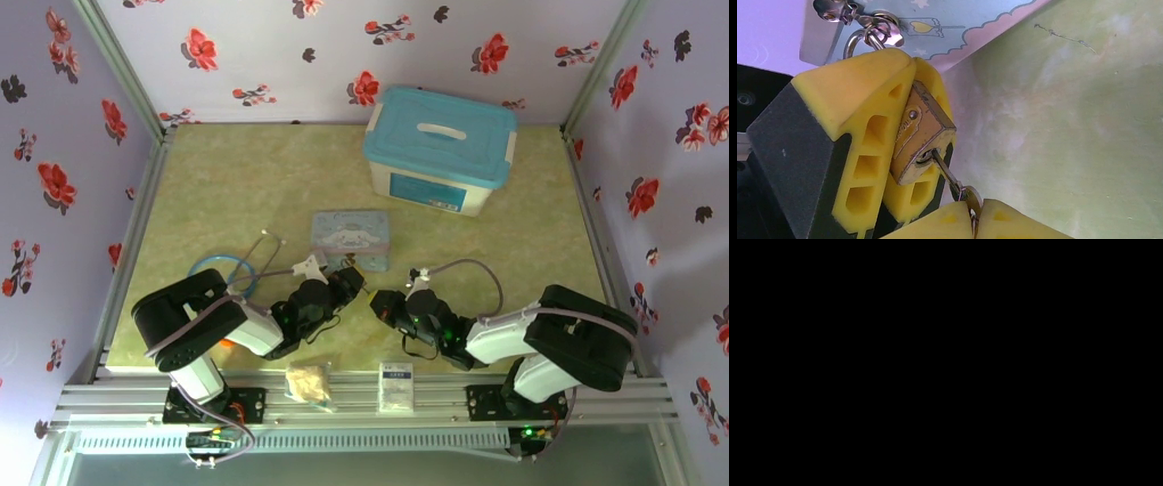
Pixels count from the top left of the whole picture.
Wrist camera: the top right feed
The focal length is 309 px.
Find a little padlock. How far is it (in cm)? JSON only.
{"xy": [917, 139], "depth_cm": 10.4}
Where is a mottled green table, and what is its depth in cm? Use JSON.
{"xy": [1093, 107], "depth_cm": 12.6}
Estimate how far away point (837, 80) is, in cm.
10.3
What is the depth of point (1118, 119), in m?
0.116
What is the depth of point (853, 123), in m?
0.093
